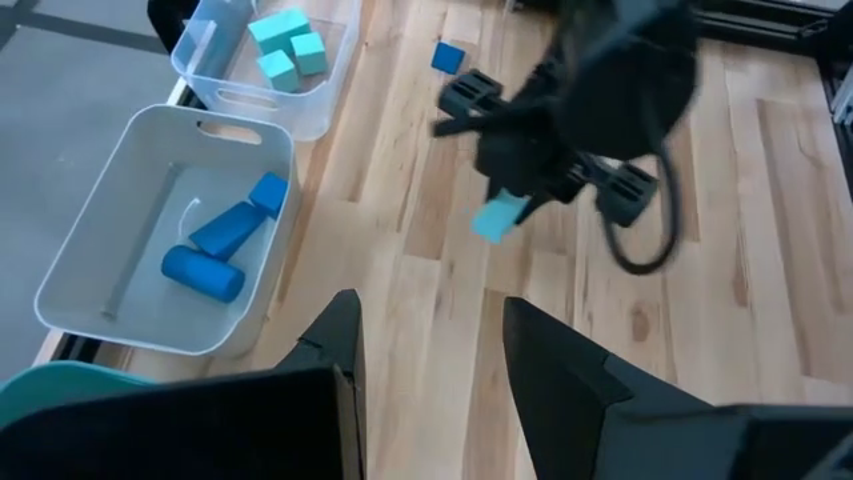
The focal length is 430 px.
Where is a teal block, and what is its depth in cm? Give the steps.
Position in the image: (309, 48)
Edges: (306, 35), (313, 74)
Apparent size = √((313 − 306)² + (74 − 35)²) = 40 px
Physical size ≈ 4.1 cm
Distance = focal length × physical size ÷ apparent size = 430 × 4.1 ÷ 40 = 44.1 cm
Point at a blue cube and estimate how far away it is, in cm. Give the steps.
Position in the image: (268, 194)
Edges: (261, 209), (278, 176)
Apparent size = √((278 − 261)² + (209 − 176)²) = 37 px
Physical size ≈ 3.4 cm
Distance = focal length × physical size ÷ apparent size = 430 × 3.4 ÷ 37 = 39.5 cm
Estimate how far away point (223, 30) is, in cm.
45.5
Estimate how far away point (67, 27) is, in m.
1.530
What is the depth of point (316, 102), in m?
0.398
